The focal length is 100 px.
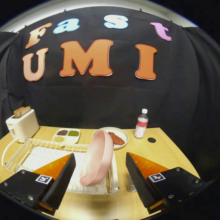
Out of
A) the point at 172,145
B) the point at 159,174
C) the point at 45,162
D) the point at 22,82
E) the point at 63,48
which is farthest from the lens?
the point at 22,82

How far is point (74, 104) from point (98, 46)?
0.489m

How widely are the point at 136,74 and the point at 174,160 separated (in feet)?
1.981

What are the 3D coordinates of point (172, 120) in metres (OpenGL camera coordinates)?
(0.513, -0.091, -0.702)

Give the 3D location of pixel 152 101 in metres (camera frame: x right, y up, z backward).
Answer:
(0.302, 0.072, -0.665)

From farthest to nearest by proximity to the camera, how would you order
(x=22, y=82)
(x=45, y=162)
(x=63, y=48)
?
(x=22, y=82) → (x=63, y=48) → (x=45, y=162)

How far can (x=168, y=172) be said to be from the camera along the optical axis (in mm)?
66

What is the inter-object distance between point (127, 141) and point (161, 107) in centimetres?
41.3

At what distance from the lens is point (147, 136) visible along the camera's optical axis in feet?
1.817

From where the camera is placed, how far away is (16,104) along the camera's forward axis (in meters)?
0.620

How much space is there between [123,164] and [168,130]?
0.590 m

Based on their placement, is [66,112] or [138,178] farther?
[66,112]

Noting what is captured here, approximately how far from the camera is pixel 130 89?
63.3 cm

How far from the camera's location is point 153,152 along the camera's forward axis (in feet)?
1.351

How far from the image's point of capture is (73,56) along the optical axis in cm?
53.4

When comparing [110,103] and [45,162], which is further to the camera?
[110,103]

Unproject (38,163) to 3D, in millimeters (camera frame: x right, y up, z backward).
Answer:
(-285, -252, -275)

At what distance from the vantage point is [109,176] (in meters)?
0.264

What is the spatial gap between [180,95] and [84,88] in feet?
2.367

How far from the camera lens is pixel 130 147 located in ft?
1.503

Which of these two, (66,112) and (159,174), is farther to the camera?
(66,112)

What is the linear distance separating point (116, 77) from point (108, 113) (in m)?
0.281

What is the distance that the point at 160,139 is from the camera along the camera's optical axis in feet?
1.679
